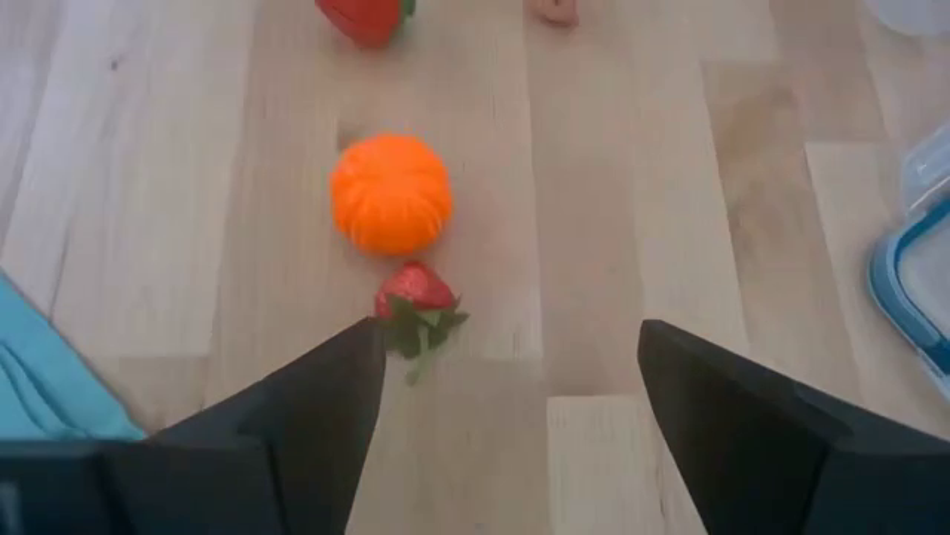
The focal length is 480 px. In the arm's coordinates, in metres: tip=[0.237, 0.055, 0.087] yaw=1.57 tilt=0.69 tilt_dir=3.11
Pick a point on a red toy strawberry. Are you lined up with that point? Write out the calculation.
Red toy strawberry: at (417, 302)
Where the gripper would land if lowered straight down: (493, 383)
Offset right in the picture ≈ -0.030 m
Offset up in the picture ≈ 0.027 m
Picture right, in the arm's axes = (cos(yaw), sin(yaw)) = (cos(1.57), sin(1.57)) = (0.001, 1.000)
Picture up, in the arm's axes = (-sin(yaw), cos(yaw)) = (-1.000, 0.001)
Move = offset right × picture right + offset up × picture up = -0.030 × (0.001, 1.000) + 0.027 × (-1.000, 0.001) = (-0.027, -0.030) m
New position = tip + move = (0.237, 0.055) + (-0.027, -0.030) = (0.210, 0.025) m
Distance to move = √((-0.027)² + (-0.030)²) = 0.040 m
Lined up (within 0.02 m)? 0.040 ≥ 0.02, so no
